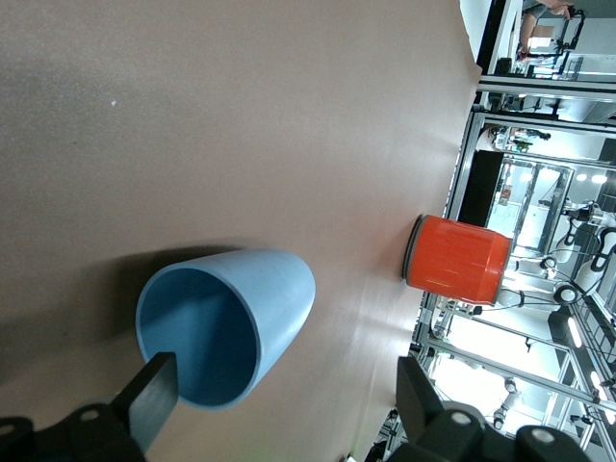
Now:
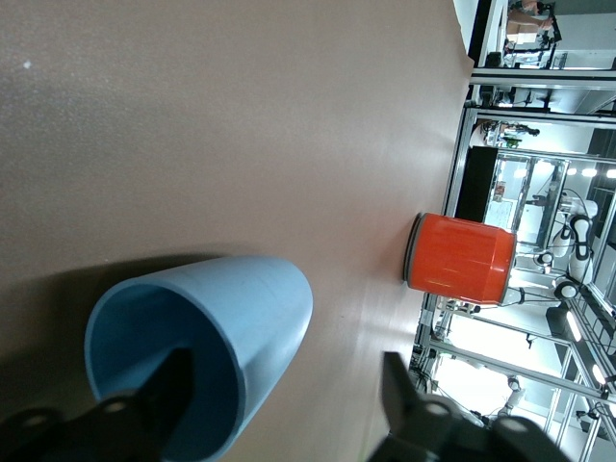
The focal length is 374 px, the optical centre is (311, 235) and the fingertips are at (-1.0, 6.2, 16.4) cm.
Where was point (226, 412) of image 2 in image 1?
[242, 371]
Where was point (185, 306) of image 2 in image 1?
[216, 288]
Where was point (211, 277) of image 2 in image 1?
[237, 265]
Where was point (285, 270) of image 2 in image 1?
[294, 262]
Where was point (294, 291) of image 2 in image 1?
[300, 280]
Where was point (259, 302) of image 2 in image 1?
[273, 287]
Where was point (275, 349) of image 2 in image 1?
[284, 325]
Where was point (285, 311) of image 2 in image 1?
[293, 295]
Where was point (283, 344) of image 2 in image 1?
[290, 321]
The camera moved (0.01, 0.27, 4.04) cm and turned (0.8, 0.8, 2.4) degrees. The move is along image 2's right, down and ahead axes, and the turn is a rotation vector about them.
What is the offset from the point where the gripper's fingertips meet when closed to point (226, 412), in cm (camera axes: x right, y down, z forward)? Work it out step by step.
In image 1: (242, 371)
Lens distortion: small
Corrected for the turn = (242, 371) rotated by (-0.8, -0.8, -2.4) degrees = (242, 380)
Parallax in y = 380 - 412 = -32 px
Pixels from centre = 380 - 235 = 145 px
Depth = (focal length * move down - pixels from centre * move ahead) / parallax = (374 * 0.27 - 145 * 4.04) / (-32) = (100.98 - 585.8) / (-32) = -484.82 / (-32) = 15.2 cm
Right of the camera = (x - centre x) * depth / focal length = (226 - 311) * 15.2 / 374 = -3.5 cm
Down from the camera = (y - centre y) * depth / focal length = (412 - 235) * 15.2 / 374 = 7.2 cm
From the fingertips = (right, down, depth) - fingertips = (-3.5, 7.2, 15.2) - (-1.0, 6.2, 16.4) = (-2.5, 1.0, -1.2) cm
If I closed now, would that point be between the fingertips? maybe
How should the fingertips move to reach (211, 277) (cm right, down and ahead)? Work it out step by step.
In image 1: (237, 265)
Lens distortion: small
Corrected for the turn = (237, 265) rotated by (-0.8, -0.8, -2.4) degrees = (233, 274)
Parallax in x = 233 - 211 = 22 px
Pixels from centre = 233 - 311 = -78 px
Depth = (focal length * move right - pixels from centre * move ahead) / parallax = (374 * 0.01 - (-78) * 4.04) / 22 = (3.74 - (-315.12)) / 22 = 318.86 / 22 = 14.5 cm
Right of the camera = (x - centre x) * depth / focal length = (211 - 311) * 14.5 / 374 = -3.9 cm
Down from the camera = (y - centre y) * depth / focal length = (277 - 235) * 14.5 / 374 = 1.6 cm
From the fingertips = (right, down, depth) - fingertips = (-3.9, 1.6, 14.5) - (-1.0, 6.2, 16.4) = (-2.9, -4.6, -1.9) cm
If I closed now, would that point be between the fingertips? no
